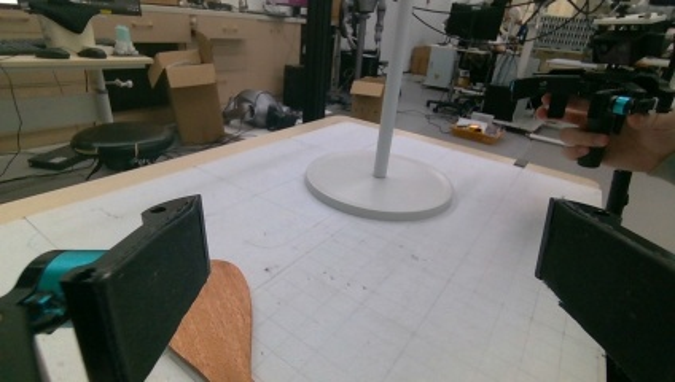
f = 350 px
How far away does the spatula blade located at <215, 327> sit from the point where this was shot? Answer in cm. 24.6 centimetres
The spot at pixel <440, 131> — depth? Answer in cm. 313.2 centimetres
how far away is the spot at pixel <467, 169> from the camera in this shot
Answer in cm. 58.5 centimetres
